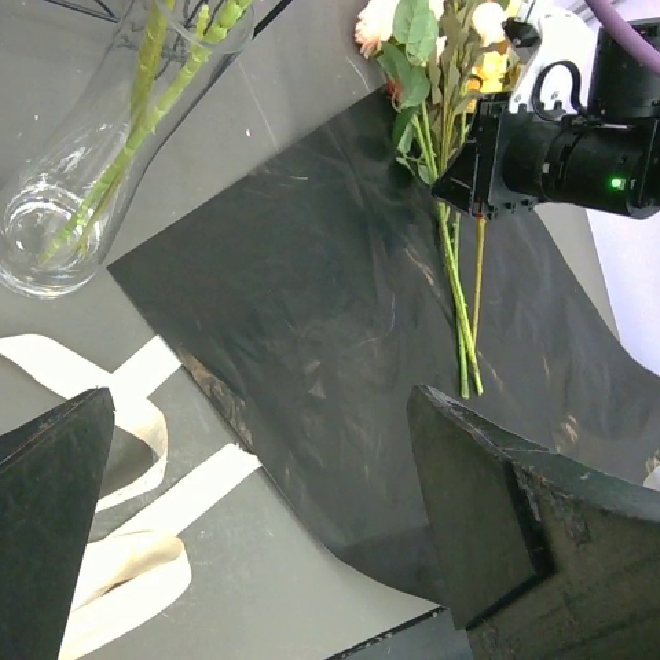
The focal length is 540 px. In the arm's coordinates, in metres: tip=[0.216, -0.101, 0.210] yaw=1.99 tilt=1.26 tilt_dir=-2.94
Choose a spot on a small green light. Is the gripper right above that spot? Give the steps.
Small green light: pixel (612, 182)
Spot straight below the gripper: (71, 454)
Gap right in the picture ≈ 0.283 m
Gap up in the picture ≈ 0.176 m
Picture right, in the arm's axes = (cos(yaw), sin(yaw)) = (cos(1.99), sin(1.99)) = (-0.407, 0.913)
Picture up, in the arm's axes = (-sin(yaw), cos(yaw)) = (-0.913, -0.407)
Move = gap right · picture right + gap up · picture up = 0.283 · (-0.407, 0.913) + 0.176 · (-0.913, -0.407) = (-0.276, 0.187) m
Target = tip + move = (0.216, -0.101) + (-0.276, 0.187) = (-0.060, 0.086) m
Distance to move = √((-0.276)² + 0.187²) = 0.333 m
Lined up (within 0.02 m)? 0.333 ≥ 0.02, so no
